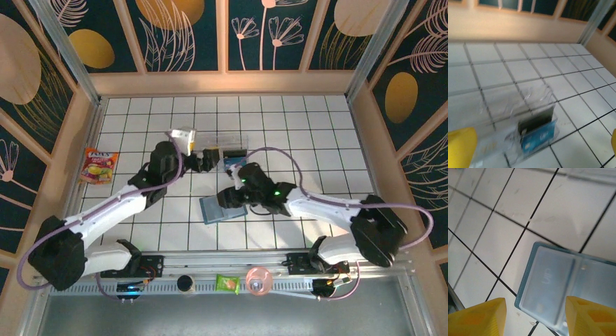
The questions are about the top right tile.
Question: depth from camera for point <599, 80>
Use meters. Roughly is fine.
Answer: 0.57 m.

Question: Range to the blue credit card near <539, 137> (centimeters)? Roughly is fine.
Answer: 29 cm.

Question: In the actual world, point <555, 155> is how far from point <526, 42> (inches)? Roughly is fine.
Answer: 19 in.

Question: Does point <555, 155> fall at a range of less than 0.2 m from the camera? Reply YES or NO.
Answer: NO.

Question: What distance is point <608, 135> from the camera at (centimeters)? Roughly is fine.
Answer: 38 cm.

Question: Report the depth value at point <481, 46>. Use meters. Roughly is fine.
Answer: 0.49 m.

